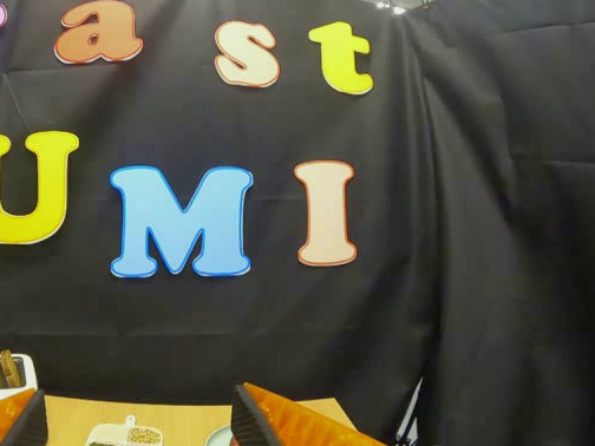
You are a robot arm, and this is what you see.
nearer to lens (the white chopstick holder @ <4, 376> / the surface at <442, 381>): The white chopstick holder @ <4, 376>
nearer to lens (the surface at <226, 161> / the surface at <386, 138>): The surface at <226, 161>
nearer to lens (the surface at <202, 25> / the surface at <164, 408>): The surface at <164, 408>
